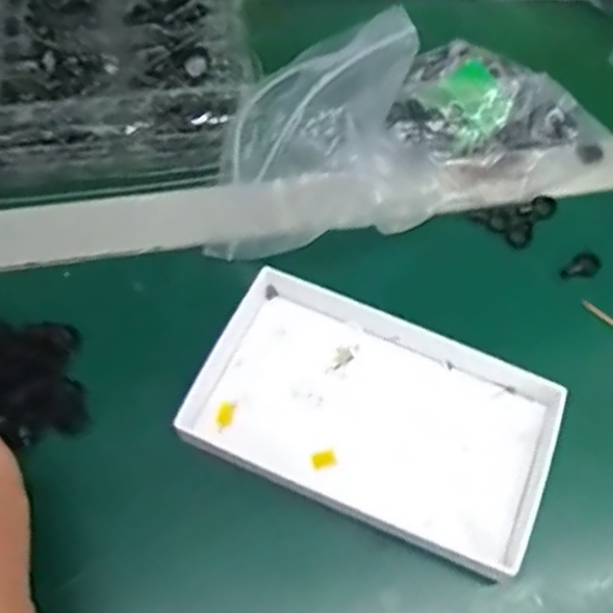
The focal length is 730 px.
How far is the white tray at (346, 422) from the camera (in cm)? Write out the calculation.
Edges: (209, 353), (542, 499)
Actual size ≈ 19.0 cm
Size in pixels = sqrt((542 - 209)^2 + (499 - 353)^2) = 364 px
Distance = focal length * actual size / size in pixels = 730 * 19.0 / 364 = 38.1 cm
